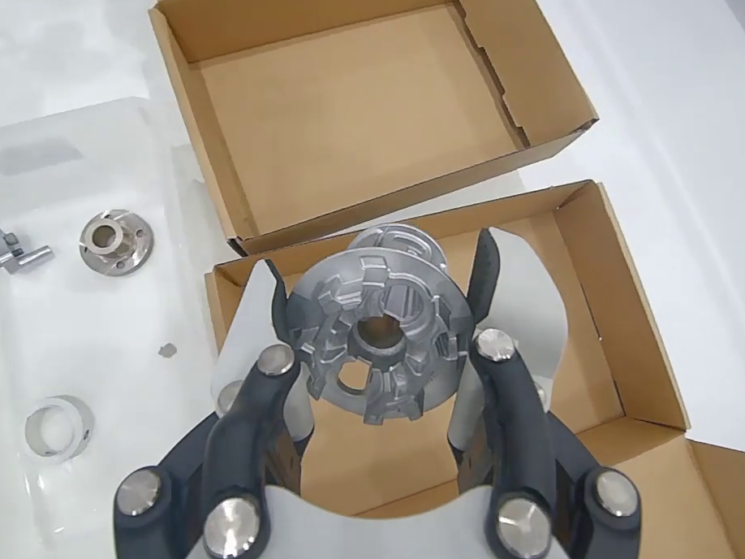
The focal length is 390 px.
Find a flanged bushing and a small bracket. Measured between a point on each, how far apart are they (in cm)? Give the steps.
Flanged bushing: pixel (117, 242), depth ≈ 30.7 cm
Small bracket: pixel (9, 249), depth ≈ 30.0 cm
Gap across the image ≈ 8.6 cm
Depth gap = 30.7 − 30.0 = 0.7 cm
Total distance = √(gap across the image² + depth gap²) = √(8.6² + 0.7²) = 8.6 cm
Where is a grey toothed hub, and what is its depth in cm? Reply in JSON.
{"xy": [380, 345], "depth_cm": 11.7}
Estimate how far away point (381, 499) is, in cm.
30.7
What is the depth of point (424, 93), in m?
0.390
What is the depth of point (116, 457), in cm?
29.0
